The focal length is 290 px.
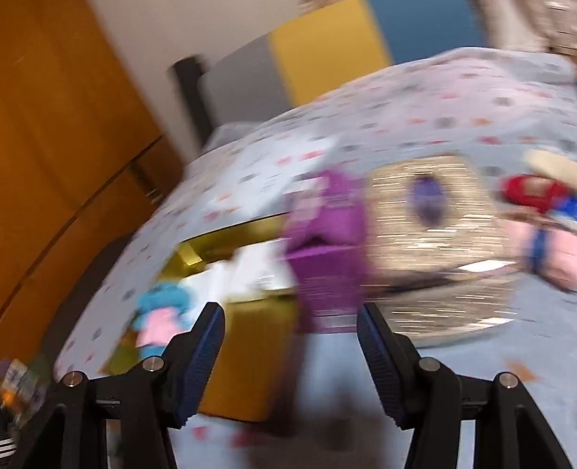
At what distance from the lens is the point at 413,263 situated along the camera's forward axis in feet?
0.602

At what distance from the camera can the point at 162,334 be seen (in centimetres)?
35.0

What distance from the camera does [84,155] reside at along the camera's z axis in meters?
1.048

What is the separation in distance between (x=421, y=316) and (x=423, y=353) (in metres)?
0.058

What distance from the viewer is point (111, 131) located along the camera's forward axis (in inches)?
47.12

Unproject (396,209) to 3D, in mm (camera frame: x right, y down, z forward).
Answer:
(91, -21, 228)

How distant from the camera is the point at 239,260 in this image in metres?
0.413

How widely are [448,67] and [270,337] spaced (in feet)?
2.531

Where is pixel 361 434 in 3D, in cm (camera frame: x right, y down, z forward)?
(6.0, 16.6, 19.0)

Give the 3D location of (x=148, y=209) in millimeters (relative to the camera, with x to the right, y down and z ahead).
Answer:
(-728, -130, 1371)

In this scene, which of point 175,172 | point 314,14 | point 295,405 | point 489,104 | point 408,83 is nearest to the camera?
point 295,405

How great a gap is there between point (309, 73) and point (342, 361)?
0.982 m

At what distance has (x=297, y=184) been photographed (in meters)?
0.573

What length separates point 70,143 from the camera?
97.9 cm

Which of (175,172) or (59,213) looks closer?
(59,213)

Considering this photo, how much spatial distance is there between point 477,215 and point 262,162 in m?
0.566

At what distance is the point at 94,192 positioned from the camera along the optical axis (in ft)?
3.571

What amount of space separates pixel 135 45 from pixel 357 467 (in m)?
1.867

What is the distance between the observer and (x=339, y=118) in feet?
2.575

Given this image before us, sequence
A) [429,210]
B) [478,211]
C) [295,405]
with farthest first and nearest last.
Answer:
1. [295,405]
2. [429,210]
3. [478,211]

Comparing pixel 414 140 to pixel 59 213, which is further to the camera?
pixel 59 213

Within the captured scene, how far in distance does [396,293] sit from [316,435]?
5.67 inches

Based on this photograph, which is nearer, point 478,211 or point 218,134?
point 478,211
